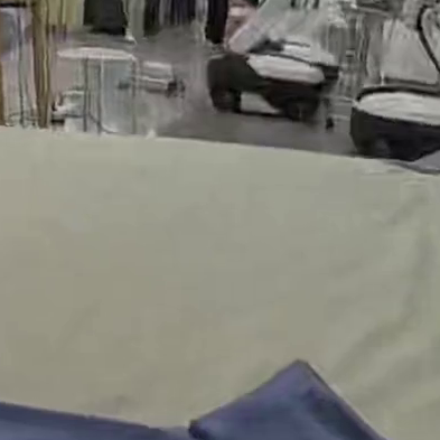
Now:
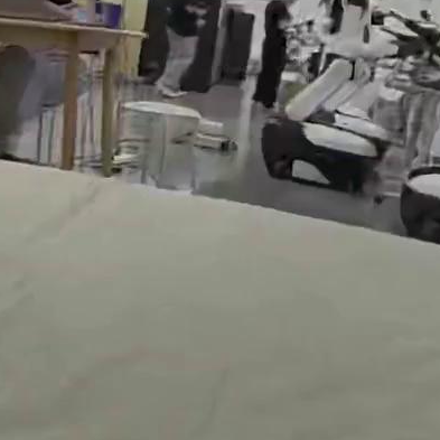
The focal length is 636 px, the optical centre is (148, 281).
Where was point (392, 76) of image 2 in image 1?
[338, 1]
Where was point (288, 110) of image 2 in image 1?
[231, 44]
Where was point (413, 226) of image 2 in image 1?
[365, 147]
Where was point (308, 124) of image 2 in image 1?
[253, 56]
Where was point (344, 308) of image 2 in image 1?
[238, 231]
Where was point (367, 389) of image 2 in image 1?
[246, 312]
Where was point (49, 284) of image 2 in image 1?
out of view
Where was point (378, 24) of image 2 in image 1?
out of view
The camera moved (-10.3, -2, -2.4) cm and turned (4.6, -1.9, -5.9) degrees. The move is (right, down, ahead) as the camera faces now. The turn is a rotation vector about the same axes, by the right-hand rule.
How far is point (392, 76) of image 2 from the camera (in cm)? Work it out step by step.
Match in image 1: (338, 1)
Lens distortion: too large to triangulate
Estimated depth: about 353.9 cm
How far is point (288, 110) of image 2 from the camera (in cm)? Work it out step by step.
Match in image 1: (231, 44)
Lens distortion: too large to triangulate
Estimated depth: about 374.7 cm
